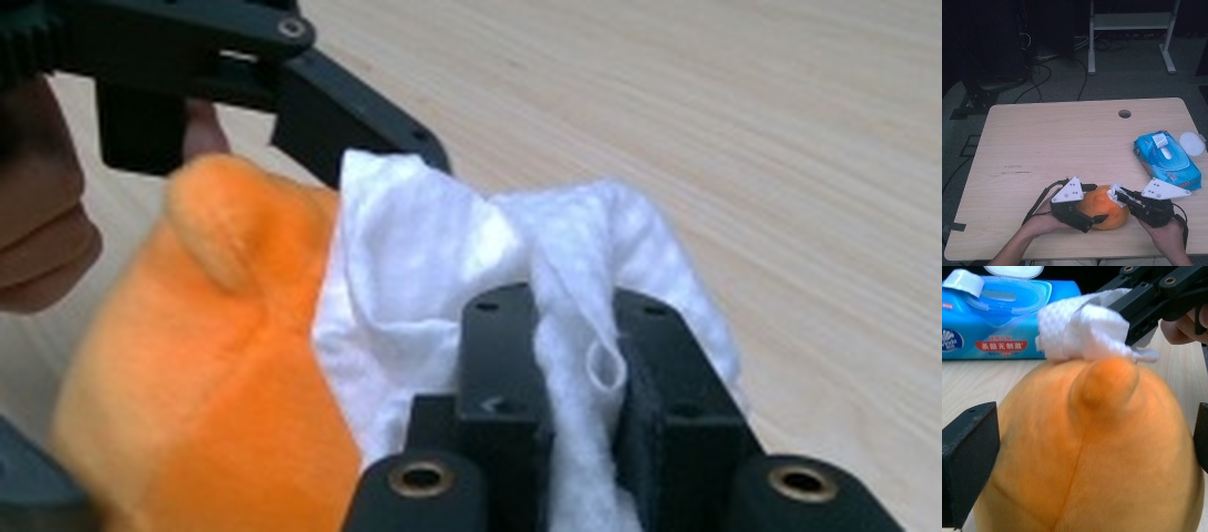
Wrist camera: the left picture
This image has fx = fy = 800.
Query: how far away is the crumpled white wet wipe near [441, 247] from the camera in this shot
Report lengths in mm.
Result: 111 mm.
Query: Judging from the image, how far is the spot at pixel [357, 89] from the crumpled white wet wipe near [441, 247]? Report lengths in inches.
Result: 3 in.
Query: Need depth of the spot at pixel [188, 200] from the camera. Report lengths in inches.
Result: 5 in.
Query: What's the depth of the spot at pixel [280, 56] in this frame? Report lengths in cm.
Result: 17 cm.
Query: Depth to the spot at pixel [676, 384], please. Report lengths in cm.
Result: 8 cm.
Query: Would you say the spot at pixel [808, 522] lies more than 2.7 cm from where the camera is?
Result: Yes.
